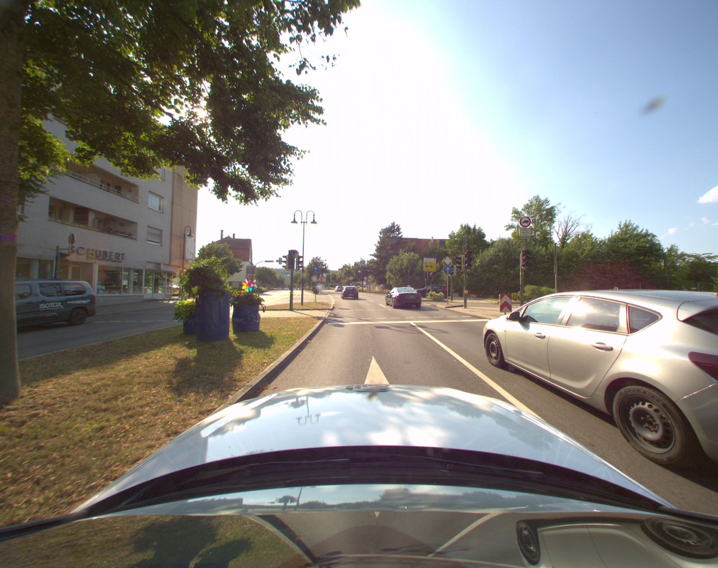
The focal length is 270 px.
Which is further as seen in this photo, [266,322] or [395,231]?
[395,231]

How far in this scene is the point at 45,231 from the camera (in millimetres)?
14311

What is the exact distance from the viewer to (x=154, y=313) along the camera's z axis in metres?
15.4

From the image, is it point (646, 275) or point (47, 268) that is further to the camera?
point (646, 275)

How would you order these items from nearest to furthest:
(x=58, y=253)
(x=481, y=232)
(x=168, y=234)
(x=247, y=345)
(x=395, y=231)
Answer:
(x=247, y=345) → (x=58, y=253) → (x=168, y=234) → (x=481, y=232) → (x=395, y=231)

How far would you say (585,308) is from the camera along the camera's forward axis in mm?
3217

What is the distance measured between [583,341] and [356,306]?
16581 mm

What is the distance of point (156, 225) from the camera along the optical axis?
22.0 meters

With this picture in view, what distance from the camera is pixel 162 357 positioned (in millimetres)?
5307

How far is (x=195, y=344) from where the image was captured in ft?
21.1

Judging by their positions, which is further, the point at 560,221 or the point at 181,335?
the point at 560,221

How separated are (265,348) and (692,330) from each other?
20.8 feet

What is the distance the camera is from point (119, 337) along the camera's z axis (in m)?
8.08

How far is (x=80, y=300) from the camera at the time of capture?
10.8 m

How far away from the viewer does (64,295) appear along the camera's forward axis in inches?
402

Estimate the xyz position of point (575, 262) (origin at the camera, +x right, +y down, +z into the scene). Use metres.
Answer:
(22.19, -2.06, 28.23)

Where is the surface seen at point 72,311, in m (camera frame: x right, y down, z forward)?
(-11.29, 1.13, 10.41)

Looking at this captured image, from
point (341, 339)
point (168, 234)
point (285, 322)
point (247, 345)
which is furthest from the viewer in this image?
point (168, 234)

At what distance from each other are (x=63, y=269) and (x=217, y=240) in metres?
47.5

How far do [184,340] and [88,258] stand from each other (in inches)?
637

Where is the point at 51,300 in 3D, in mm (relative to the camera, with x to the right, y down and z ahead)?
(-11330, 657, 9739)

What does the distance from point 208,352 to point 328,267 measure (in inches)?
2149

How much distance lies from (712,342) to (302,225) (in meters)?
18.8
